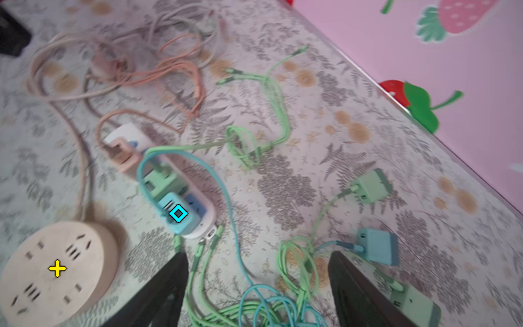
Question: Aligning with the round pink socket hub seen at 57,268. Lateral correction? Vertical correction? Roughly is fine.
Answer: Left: 9 inches / down: 4 inches.

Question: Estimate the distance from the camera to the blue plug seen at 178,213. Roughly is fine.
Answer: 8 inches.

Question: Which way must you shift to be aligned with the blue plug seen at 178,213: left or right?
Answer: Left.

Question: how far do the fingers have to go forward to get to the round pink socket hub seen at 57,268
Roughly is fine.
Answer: 3 inches.

